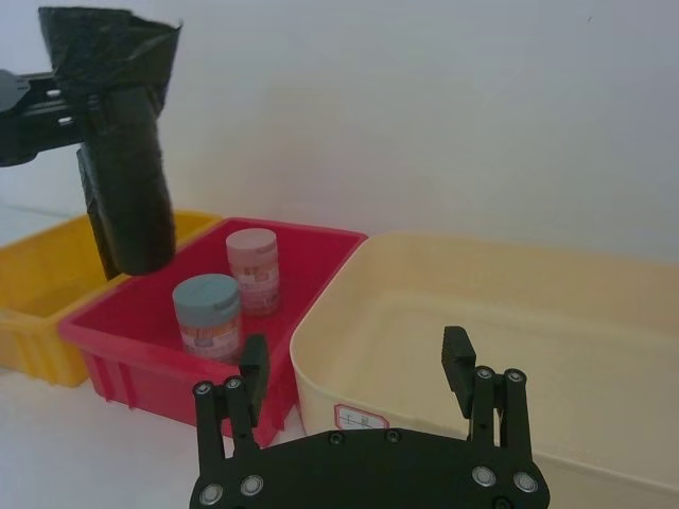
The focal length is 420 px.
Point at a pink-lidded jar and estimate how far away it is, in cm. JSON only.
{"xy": [251, 269], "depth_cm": 39.6}
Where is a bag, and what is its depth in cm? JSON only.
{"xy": [125, 179], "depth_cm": 23.5}
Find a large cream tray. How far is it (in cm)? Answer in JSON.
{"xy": [510, 329], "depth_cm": 40.6}
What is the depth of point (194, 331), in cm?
30.9
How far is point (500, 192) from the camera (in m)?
0.453
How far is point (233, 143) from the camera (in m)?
0.531
